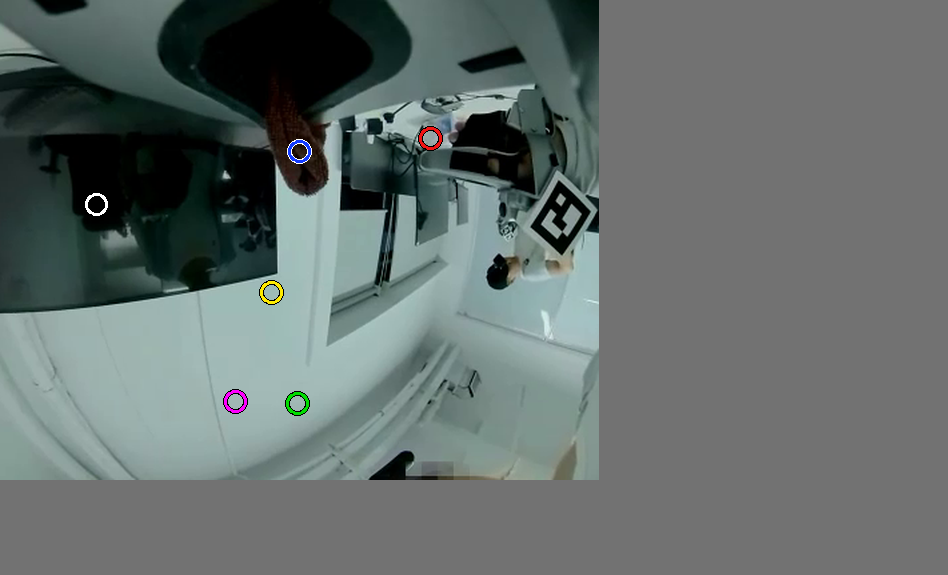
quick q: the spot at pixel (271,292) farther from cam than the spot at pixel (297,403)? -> No.
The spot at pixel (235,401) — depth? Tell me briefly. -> Estimated at 73.1 cm.
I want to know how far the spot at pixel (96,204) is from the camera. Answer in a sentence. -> I'd estimate 20.0 cm.
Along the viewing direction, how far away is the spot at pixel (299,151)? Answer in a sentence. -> That's 9.0 cm.
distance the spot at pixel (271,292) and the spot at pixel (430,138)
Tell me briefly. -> About 77.4 cm.
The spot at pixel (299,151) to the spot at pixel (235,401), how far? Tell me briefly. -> About 102.9 cm apart.
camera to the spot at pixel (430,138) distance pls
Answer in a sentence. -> That's 57.6 cm.
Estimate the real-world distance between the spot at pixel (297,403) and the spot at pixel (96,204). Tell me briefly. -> Straight line: 129.3 cm.
